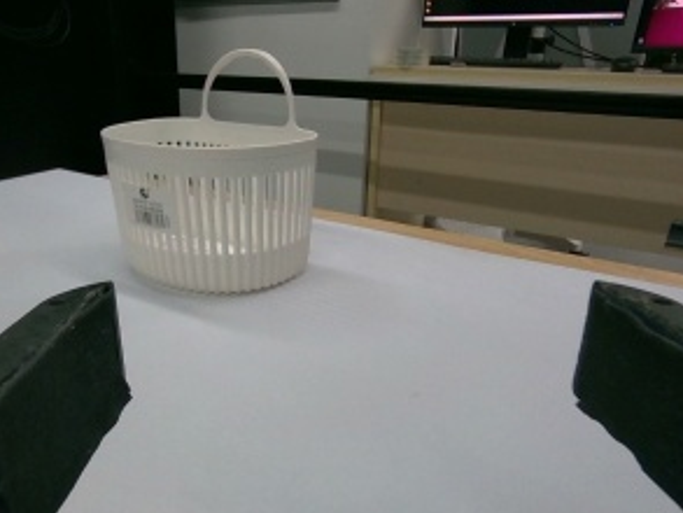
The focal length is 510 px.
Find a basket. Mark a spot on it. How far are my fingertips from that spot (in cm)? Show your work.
Where the fingertips would meet: pixel (344, 299), depth ≈ 11.2 cm
Basket: pixel (210, 178), depth ≈ 31.0 cm
Ahead = object depth − fingertip depth = 31.0 − 11.2 = 19.8 cm
Right of the fingertips ≈ -6.6 cm
Down from the fingertips ≈ -6.3 cm
Total distance = √(ahead² + right² + down²) = √(19.8² + (-6.6)² + (-6.3)²) = 21.8 cm
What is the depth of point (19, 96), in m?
1.127
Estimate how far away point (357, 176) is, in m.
1.577
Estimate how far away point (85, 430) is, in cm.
7.9
